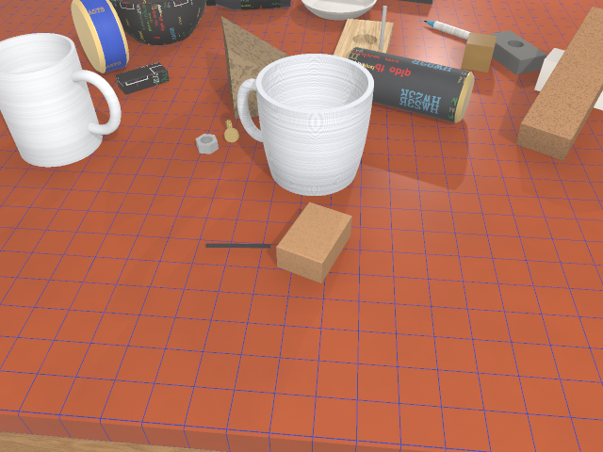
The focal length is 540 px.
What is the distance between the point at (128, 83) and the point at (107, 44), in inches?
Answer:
approximately 1.8 inches
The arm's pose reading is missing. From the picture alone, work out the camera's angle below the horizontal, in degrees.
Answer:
approximately 44°
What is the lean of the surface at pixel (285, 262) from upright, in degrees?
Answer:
approximately 0°
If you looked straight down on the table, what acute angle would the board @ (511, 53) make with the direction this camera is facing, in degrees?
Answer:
approximately 21°
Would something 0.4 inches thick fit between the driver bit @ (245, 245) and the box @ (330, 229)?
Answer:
yes
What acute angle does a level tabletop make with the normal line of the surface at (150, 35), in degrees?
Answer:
approximately 31°
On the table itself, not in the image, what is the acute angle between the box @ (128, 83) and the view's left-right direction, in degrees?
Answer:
approximately 34°
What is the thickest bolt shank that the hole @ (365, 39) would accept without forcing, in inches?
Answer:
approximately 1.2 inches
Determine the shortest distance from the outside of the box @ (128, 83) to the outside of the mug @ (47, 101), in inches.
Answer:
approximately 2.4 inches
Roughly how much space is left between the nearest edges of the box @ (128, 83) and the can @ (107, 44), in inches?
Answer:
approximately 0.6 inches
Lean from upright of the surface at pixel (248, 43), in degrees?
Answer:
approximately 54°
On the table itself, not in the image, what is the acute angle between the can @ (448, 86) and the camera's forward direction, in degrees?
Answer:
approximately 63°
